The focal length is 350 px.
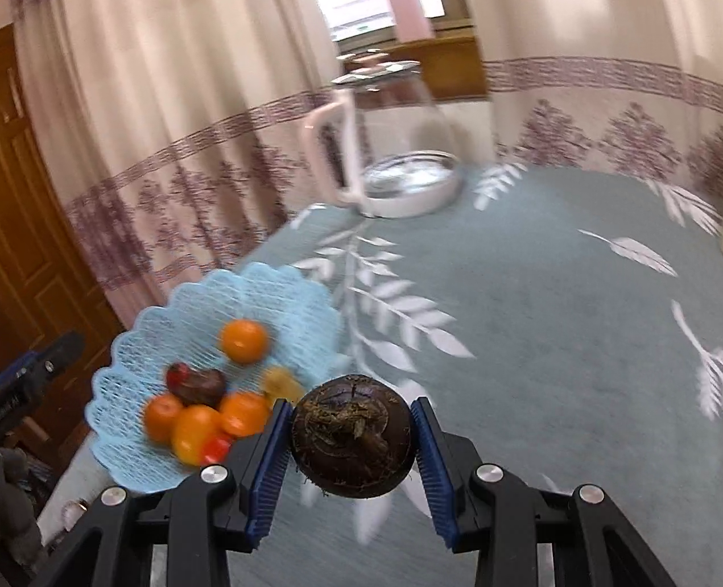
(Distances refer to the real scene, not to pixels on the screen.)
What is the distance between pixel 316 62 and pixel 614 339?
640 mm

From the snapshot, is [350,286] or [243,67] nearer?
[350,286]

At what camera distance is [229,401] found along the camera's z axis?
8.46 inches

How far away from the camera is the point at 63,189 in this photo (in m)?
1.028

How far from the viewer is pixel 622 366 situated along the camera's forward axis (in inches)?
7.46

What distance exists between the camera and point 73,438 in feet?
4.172

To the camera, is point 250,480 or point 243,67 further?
point 243,67

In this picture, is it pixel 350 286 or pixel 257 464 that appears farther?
pixel 350 286

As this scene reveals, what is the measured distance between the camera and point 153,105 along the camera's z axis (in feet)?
2.551

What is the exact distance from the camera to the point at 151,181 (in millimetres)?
1029

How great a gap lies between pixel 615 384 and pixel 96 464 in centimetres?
42.1

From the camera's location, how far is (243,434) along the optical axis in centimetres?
20.2

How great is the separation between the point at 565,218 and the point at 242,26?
65.6 cm

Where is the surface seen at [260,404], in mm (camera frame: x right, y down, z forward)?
(-67, 73, 216)

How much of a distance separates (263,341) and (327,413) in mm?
189

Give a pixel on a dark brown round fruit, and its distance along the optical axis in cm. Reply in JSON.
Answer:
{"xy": [351, 438], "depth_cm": 9.6}

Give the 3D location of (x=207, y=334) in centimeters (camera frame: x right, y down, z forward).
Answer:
(-14.5, 3.7, 30.7)

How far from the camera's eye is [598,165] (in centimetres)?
44.5
